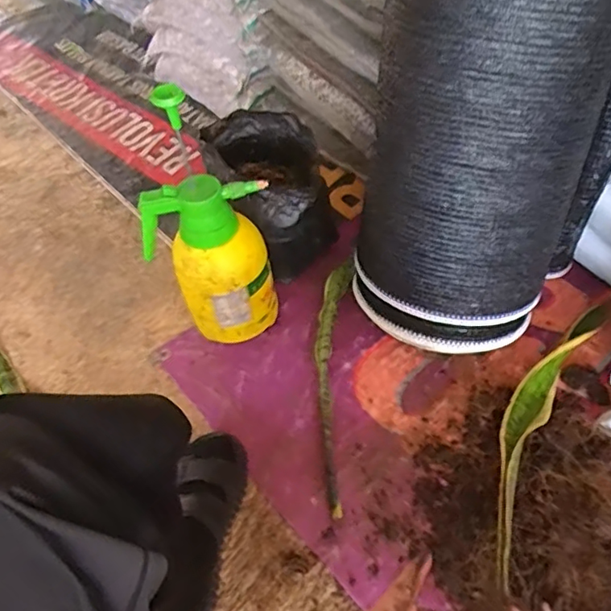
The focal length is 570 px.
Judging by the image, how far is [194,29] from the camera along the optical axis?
42.43 inches

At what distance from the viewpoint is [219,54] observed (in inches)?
41.72

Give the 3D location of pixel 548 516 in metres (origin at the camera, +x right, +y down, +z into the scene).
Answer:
(0.282, 0.245, 0.657)

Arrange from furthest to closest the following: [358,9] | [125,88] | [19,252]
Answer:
[125,88] > [19,252] > [358,9]

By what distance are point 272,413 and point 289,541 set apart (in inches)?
6.83

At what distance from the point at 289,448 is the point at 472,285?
32.6 cm

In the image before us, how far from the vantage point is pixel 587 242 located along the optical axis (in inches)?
32.83

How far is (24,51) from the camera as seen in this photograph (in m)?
1.310

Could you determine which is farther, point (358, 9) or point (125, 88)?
point (125, 88)

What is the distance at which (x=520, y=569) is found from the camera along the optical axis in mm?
636

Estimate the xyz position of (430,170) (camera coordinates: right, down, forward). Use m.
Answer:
(0.137, -0.148, 0.622)

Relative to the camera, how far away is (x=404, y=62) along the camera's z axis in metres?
0.594

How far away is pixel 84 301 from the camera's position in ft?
3.072

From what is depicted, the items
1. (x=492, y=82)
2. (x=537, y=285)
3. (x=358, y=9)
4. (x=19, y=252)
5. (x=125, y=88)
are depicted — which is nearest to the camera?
(x=492, y=82)

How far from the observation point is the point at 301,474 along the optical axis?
0.749 m

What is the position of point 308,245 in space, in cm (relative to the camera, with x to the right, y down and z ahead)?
(0.5, -9.4, 88.8)

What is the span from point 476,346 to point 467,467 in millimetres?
157

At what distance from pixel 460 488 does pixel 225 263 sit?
41.4 cm

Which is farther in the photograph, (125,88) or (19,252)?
(125,88)

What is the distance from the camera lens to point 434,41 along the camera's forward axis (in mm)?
552

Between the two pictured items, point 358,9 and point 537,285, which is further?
point 358,9

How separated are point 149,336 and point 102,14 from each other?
935 mm

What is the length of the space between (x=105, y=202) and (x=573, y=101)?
82.2cm
